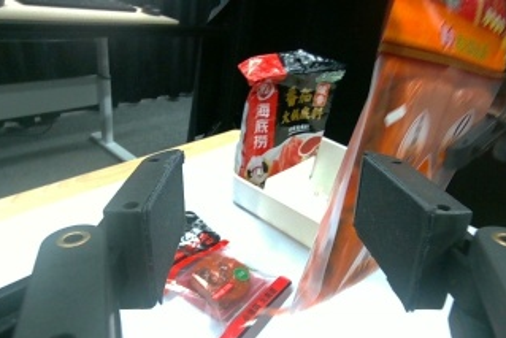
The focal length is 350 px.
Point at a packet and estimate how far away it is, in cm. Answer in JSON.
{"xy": [291, 76], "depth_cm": 41.7}
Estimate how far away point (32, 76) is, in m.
1.840
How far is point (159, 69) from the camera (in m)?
2.464
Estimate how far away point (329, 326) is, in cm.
34.4
